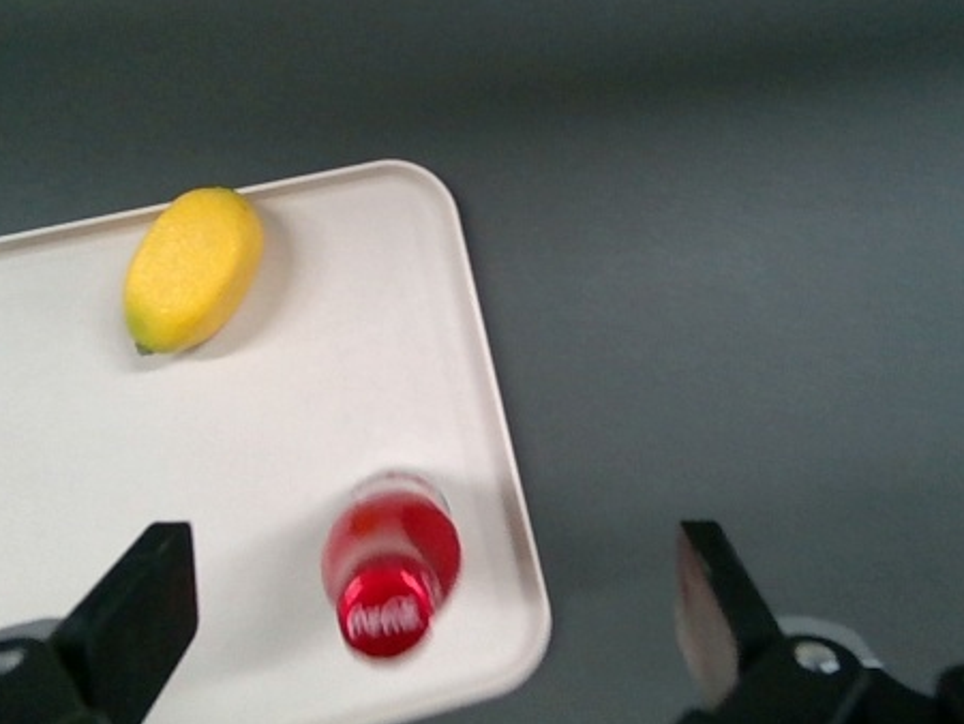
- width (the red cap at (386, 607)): 4cm
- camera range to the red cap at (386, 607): 31cm
